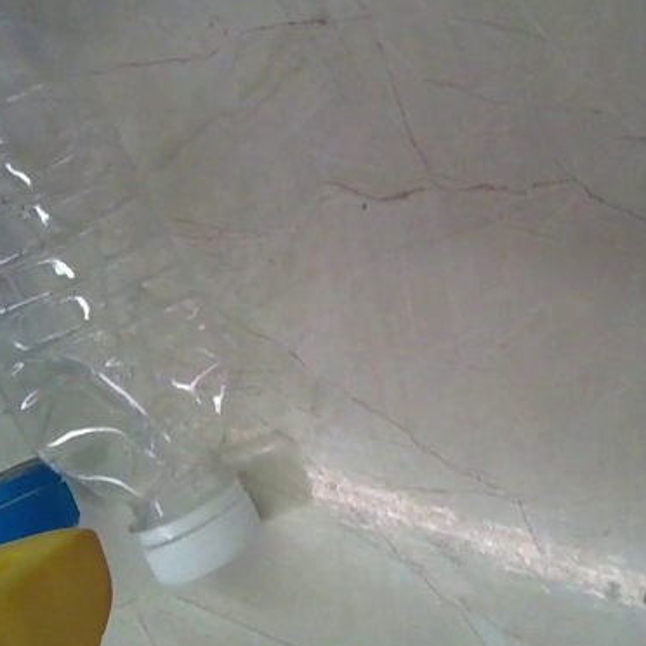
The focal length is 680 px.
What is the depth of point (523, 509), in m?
0.18
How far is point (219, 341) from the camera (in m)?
0.21
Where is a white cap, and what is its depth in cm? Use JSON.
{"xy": [193, 546], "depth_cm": 18.3}
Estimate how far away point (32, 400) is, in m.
0.18
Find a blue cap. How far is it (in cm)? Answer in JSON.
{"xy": [28, 499], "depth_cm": 19.9}
